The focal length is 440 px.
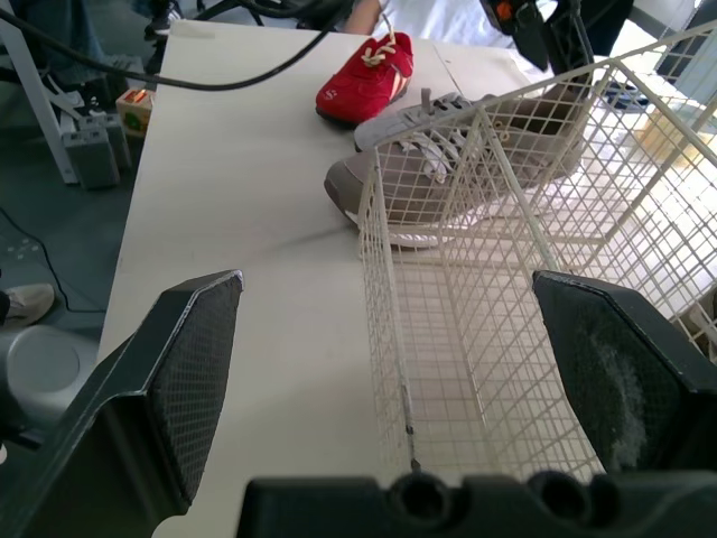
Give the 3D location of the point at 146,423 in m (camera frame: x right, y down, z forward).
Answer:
(-0.029, 0.022, 0.060)

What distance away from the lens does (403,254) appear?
37.1cm

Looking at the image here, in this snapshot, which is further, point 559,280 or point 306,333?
point 306,333

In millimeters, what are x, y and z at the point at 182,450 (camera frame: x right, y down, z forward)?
(-27, 28, 67)

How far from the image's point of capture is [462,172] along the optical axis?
0.313m

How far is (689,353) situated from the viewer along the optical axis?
6.3 cm

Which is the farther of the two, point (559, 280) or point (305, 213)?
point (305, 213)

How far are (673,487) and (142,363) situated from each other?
68mm

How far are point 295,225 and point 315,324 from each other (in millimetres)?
99

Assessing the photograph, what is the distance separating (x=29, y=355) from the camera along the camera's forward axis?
1.337 feet

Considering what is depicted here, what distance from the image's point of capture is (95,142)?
1.203 m

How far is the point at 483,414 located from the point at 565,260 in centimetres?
16.7

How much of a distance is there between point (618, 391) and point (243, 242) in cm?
31.6

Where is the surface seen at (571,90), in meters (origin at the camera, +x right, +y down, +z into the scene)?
(0.138, -0.113, 0.279)

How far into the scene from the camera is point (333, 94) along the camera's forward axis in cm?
46.6

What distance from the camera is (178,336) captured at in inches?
2.66

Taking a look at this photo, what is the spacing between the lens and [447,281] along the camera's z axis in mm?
359

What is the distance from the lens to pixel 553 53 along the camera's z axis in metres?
0.324

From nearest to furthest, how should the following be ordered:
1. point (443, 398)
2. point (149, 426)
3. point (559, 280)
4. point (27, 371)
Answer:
point (149, 426) < point (559, 280) < point (443, 398) < point (27, 371)

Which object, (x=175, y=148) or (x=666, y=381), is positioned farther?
(x=175, y=148)

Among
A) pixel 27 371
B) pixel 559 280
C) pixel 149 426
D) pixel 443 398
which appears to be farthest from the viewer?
pixel 27 371

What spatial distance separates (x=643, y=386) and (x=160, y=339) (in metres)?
0.073

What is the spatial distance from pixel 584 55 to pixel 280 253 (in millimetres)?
272
